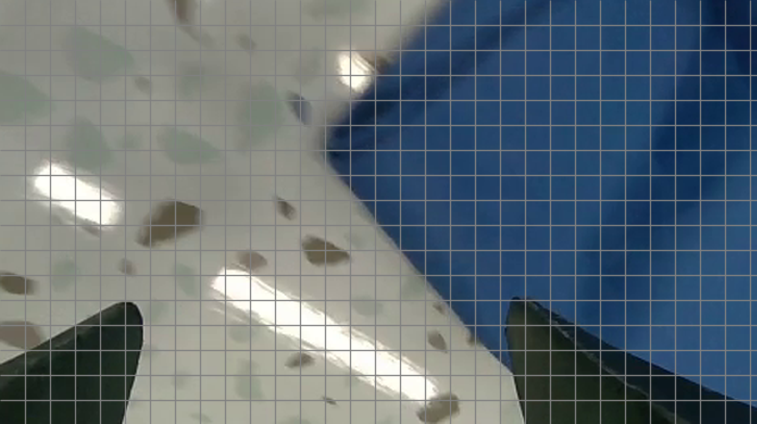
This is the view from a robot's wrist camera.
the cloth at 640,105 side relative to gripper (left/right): right
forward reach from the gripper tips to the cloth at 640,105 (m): 0.11
